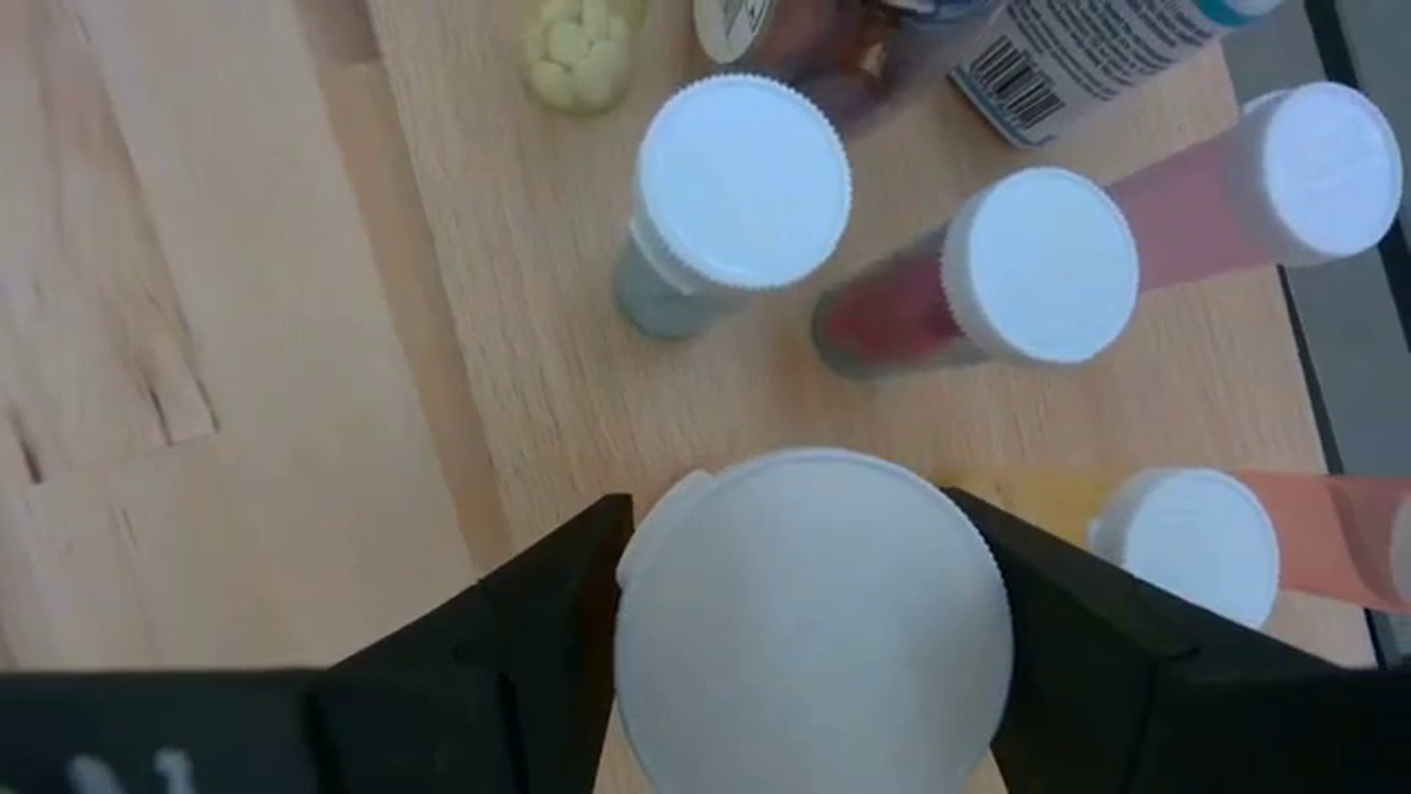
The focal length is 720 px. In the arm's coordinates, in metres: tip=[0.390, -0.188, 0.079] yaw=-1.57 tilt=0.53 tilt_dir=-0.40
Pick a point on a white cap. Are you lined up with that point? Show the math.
White cap: pixel (816, 640)
Spot straight below the gripper: (784, 520)
Error right in the image ~ -0.006 m (measured parallel to the ground, though from here the point appears right of the landing spot)
Error up in the image ~ -0.012 m
Image right, in the arm's axes = (cos(yaw), sin(yaw)) = (cos(-1.57), sin(-1.57)) = (0.001, -1.000)
Image up, in the arm's axes = (-sin(yaw), cos(yaw)) = (1.000, 0.001)
Move = error right * image right + error up * image up = -0.006 * (0.001, -1.000) + (-0.012) * (1.000, 0.001) = (-0.012, 0.006) m
New position = tip + move = (0.390, -0.188) + (-0.012, 0.006) = (0.378, -0.182) m
Length of the move = sqrt((-0.012)**2 + 0.006**2) = 0.013 m
Lined up (within 0.02 m)? 0.013 < 0.02, so yes
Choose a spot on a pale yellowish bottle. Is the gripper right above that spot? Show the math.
Pale yellowish bottle: pixel (569, 47)
Spot straight below the gripper: (784, 520)
Error right in the image ~ -0.034 m
Error up in the image ~ 0.089 m
Image right, in the arm's axes = (cos(yaw), sin(yaw)) = (cos(-1.57), sin(-1.57)) = (0.001, -1.000)
Image up, in the arm's axes = (-sin(yaw), cos(yaw)) = (1.000, 0.001)
Move = error right * image right + error up * image up = -0.034 * (0.001, -1.000) + 0.089 * (1.000, 0.001) = (0.089, 0.034) m
New position = tip + move = (0.390, -0.188) + (0.089, 0.034) = (0.479, -0.154) m
Length of the move = sqrt(0.089**2 + 0.034**2) = 0.095 m
Lined up (within 0.02 m)? 0.095 >= 0.02, so no
